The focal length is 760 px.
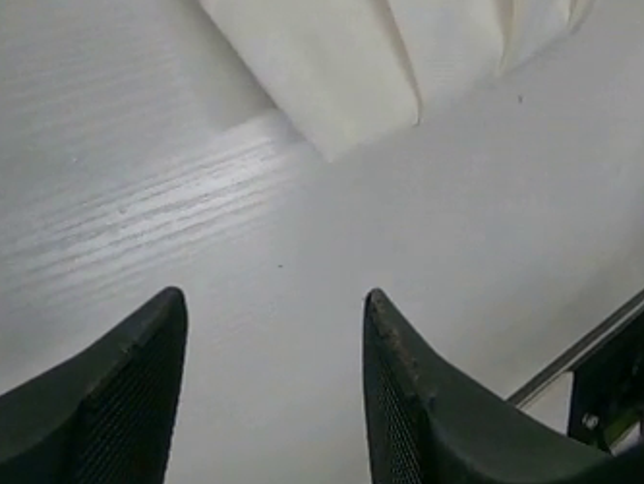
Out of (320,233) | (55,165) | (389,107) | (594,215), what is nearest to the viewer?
(55,165)

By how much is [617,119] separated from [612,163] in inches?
1.17

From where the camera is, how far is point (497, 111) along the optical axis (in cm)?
39.7

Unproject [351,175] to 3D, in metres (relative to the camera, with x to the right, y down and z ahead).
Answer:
(0.012, -0.029, 0.331)

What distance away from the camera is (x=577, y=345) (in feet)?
1.766

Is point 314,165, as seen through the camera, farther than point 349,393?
No

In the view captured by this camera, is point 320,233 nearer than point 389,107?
No

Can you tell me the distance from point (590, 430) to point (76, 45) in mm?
476

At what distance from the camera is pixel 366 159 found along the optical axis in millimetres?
336

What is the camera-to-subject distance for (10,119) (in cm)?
22.2

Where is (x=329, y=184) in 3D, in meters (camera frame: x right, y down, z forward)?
(0.003, -0.024, 0.324)

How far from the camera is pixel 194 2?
0.832ft

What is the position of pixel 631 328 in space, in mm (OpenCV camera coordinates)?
(231, 64, 575)

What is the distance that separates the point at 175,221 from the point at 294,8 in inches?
3.40

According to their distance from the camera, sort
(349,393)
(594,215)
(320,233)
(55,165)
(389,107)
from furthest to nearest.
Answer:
1. (594,215)
2. (349,393)
3. (320,233)
4. (389,107)
5. (55,165)

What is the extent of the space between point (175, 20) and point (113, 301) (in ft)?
0.324

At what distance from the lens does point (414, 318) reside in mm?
394

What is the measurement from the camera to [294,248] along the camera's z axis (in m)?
0.320

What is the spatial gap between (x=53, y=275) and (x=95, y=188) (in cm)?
3.2

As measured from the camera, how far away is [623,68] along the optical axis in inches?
18.91

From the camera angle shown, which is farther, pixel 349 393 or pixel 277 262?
pixel 349 393

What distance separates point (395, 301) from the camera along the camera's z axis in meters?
0.378

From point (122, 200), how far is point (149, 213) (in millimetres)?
12
